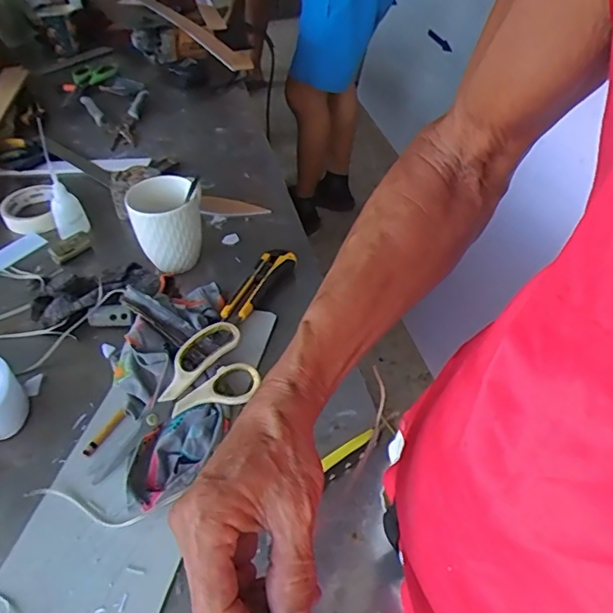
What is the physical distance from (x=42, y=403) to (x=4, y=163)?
49.4cm

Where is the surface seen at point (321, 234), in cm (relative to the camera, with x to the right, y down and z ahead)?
(5.4, -26.7, 197.1)

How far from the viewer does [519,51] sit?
0.288 meters

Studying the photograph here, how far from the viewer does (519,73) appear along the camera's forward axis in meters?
0.295

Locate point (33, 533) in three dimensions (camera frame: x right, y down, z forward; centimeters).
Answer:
(-22.8, 18.9, 44.7)

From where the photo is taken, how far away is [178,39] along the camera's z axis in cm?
117.9

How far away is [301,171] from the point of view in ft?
5.901

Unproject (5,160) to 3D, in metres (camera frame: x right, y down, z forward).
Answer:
(-0.479, -0.232, 0.852)

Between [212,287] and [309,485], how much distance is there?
0.391m

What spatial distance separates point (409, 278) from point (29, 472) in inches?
15.20

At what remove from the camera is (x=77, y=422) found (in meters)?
0.531

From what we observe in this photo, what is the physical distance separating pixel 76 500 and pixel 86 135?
684 mm

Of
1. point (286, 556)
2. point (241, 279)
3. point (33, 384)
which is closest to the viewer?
point (286, 556)

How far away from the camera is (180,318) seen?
57.2 cm

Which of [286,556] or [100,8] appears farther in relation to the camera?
[100,8]

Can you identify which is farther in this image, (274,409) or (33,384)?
(33,384)

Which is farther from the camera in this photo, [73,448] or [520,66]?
[73,448]

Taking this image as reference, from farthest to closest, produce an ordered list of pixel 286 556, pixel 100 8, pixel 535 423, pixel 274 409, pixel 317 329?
pixel 100 8, pixel 317 329, pixel 274 409, pixel 286 556, pixel 535 423

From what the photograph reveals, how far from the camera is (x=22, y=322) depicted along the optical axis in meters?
0.619

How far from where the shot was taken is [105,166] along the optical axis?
2.793ft

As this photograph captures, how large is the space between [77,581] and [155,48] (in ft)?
3.560

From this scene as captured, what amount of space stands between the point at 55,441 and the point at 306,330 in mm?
322

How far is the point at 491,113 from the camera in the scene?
1.069ft
